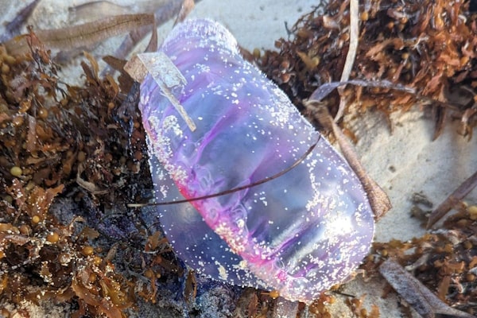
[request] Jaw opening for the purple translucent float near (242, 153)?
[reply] About 7.9 centimetres.
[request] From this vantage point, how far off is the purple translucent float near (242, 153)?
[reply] About 29.5 centimetres.
